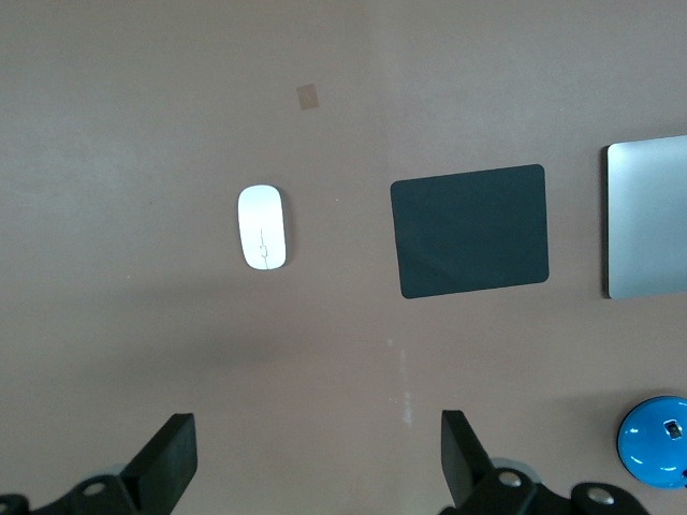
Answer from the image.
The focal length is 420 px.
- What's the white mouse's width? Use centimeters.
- 5.9 cm
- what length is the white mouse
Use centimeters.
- 11.2 cm
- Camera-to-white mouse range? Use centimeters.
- 54.9 cm
